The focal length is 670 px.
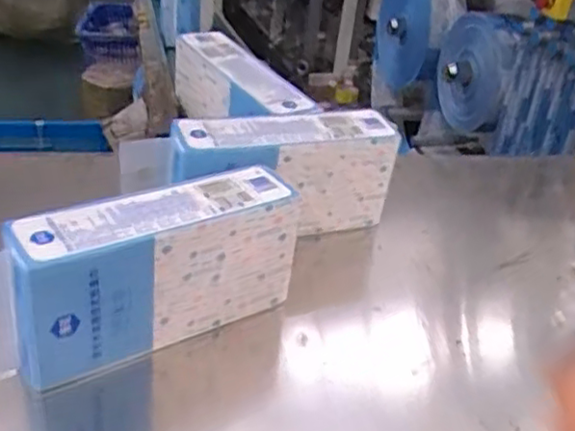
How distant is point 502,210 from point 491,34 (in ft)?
2.247

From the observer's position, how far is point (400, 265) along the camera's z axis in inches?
40.83

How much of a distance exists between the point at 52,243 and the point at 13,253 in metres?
0.046

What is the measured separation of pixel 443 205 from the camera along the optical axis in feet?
6.155

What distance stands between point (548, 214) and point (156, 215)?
1.495 m

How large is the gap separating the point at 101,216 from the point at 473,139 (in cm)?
212.2

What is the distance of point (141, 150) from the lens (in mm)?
894

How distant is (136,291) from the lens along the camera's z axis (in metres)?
0.708

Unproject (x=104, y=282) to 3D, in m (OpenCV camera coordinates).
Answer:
(-0.182, 0.066, 0.668)

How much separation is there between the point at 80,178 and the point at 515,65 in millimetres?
1489

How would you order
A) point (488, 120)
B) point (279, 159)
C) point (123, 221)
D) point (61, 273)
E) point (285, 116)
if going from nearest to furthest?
1. point (61, 273)
2. point (123, 221)
3. point (279, 159)
4. point (285, 116)
5. point (488, 120)

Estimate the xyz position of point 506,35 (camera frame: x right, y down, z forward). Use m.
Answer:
(0.716, -0.591, 2.209)

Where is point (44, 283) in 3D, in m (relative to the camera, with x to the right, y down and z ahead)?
(-0.228, 0.064, 0.632)

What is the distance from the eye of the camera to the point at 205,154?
2.891ft

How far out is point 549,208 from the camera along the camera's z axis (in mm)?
1909

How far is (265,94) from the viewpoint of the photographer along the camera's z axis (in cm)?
107.6

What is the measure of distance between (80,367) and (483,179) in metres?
1.372

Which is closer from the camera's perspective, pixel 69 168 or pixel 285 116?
pixel 285 116

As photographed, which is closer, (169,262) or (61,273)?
(61,273)

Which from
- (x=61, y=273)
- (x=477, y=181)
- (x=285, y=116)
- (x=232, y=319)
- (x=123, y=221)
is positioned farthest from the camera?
(x=477, y=181)

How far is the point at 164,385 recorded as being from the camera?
0.817 metres

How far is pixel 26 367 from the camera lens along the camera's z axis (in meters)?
0.679
